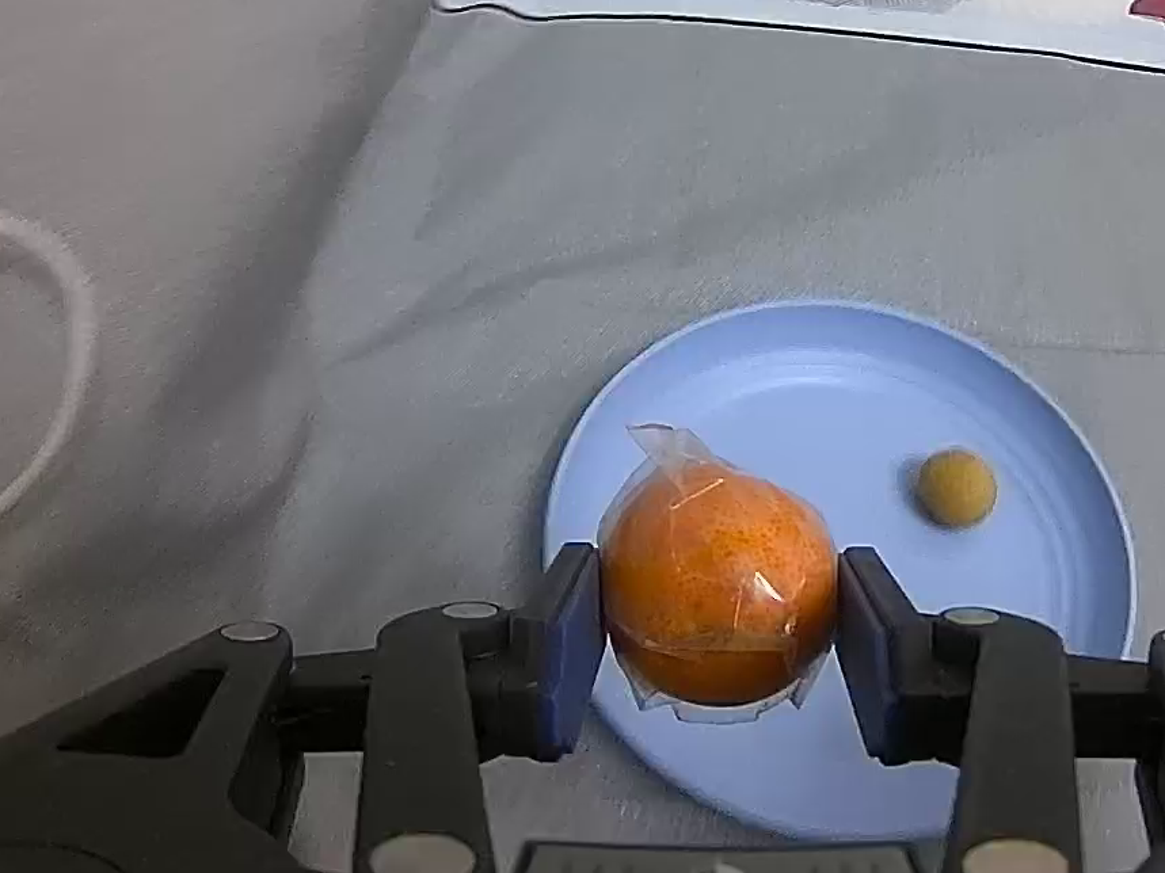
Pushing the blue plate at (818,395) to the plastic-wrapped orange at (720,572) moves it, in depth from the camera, closer
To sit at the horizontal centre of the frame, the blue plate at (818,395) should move left.
